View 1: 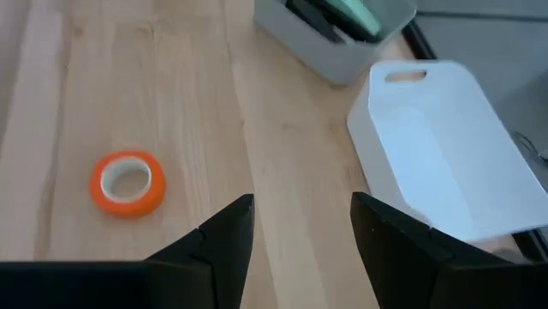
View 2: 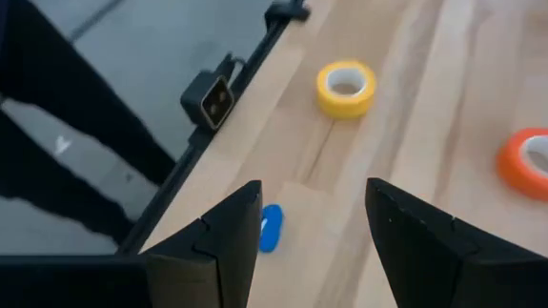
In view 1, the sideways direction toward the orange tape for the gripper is left.
